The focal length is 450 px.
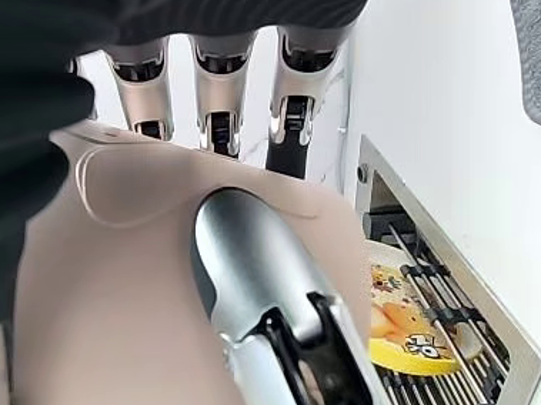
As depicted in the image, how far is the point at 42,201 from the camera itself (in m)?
0.063

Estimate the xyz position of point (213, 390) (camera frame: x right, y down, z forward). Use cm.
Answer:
(-1.5, 5.0, 11.9)

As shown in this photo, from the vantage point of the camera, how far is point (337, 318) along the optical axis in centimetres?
10.3

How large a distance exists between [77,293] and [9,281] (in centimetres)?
4.6

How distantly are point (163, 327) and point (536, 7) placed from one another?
0.350 metres

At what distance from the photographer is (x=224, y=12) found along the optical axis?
8.4 cm

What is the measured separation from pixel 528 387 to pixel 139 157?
33.5cm

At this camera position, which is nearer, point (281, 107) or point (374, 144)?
point (281, 107)

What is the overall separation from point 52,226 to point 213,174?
0.047m

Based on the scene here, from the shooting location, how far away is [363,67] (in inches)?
30.43

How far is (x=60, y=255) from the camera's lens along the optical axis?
110 mm

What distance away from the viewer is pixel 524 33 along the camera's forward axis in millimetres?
357

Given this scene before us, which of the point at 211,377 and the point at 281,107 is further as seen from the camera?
the point at 281,107

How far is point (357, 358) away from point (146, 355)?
0.054 meters

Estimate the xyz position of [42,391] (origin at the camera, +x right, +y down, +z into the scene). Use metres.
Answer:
(-0.055, 0.046, 0.102)

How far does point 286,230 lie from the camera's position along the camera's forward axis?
117 mm

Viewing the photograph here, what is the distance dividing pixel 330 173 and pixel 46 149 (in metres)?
0.766

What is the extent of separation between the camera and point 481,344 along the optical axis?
41.7 cm

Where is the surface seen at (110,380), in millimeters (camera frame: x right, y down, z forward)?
(-41, 46, 110)

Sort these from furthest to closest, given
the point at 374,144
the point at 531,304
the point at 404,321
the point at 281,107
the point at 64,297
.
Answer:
the point at 374,144 → the point at 404,321 → the point at 531,304 → the point at 281,107 → the point at 64,297

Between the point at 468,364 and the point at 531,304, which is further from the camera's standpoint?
the point at 468,364

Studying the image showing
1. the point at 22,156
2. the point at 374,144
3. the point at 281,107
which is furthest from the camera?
the point at 374,144

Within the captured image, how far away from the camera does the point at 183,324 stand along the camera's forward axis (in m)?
0.119
